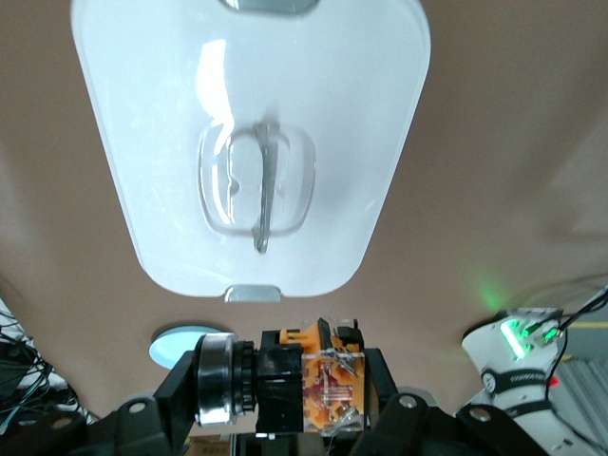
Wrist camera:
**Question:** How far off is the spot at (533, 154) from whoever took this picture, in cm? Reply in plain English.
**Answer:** The camera sees the spot at (533, 154) at a depth of 51.4 centimeters.

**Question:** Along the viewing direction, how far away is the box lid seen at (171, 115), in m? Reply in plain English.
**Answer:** The z-distance from the camera to the box lid seen at (171, 115) is 0.265 meters.

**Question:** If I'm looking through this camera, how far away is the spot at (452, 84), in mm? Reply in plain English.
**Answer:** In this image, the depth of the spot at (452, 84) is roughly 434 millimeters.

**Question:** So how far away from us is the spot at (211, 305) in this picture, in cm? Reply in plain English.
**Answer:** The z-distance from the camera to the spot at (211, 305) is 69.7 centimeters.

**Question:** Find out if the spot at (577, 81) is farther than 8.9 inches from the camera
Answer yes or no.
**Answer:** yes

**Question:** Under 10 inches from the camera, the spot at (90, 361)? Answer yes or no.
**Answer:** no

